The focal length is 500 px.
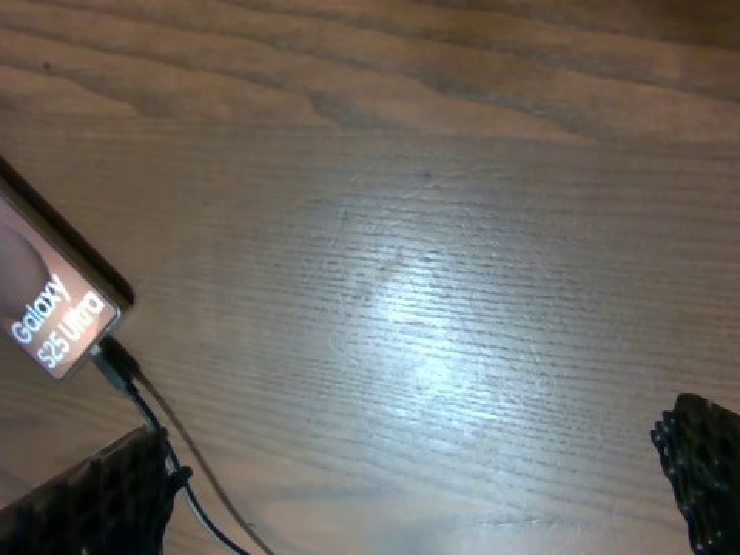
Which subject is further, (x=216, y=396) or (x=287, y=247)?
(x=216, y=396)

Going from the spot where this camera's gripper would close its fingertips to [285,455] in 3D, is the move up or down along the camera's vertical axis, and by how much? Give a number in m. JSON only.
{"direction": "down", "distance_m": 0.061}

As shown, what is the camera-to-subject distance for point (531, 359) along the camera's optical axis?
212 mm

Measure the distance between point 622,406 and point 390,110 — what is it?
15.7 cm

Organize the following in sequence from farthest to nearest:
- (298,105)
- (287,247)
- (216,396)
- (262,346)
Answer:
(216,396) > (262,346) > (287,247) > (298,105)

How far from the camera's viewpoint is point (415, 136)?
192 millimetres

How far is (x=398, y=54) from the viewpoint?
0.183 m

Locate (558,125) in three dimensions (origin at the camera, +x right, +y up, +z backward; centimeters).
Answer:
(6.8, 5.5, -17.7)

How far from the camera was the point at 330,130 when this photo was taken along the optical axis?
0.200 metres

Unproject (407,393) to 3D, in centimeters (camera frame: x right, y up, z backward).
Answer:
(1.8, -5.5, -23.5)

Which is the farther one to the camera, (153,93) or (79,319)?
(79,319)

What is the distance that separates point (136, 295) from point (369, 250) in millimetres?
126

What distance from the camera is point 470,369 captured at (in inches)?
8.72

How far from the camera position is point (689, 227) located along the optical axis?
0.579ft

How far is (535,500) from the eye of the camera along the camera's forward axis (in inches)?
9.38

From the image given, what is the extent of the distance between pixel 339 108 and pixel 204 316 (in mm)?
123

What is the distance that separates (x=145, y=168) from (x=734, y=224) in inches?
9.47

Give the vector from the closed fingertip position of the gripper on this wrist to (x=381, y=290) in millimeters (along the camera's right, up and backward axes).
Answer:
(0, 29, -125)

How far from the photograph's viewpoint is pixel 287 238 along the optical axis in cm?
22.2

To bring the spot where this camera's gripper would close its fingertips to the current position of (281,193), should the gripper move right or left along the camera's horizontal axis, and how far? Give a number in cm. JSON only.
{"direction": "left", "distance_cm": 4.2}

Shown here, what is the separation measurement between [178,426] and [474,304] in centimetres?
18.2

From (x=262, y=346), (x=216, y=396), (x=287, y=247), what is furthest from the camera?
(x=216, y=396)

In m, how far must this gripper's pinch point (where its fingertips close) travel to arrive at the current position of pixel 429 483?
0.173

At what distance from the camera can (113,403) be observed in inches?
11.41

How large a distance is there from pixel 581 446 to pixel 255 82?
21.0 centimetres

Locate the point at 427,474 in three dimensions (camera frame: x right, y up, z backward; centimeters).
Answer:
(2.9, -9.8, -24.9)

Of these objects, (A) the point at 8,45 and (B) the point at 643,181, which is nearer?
(B) the point at 643,181
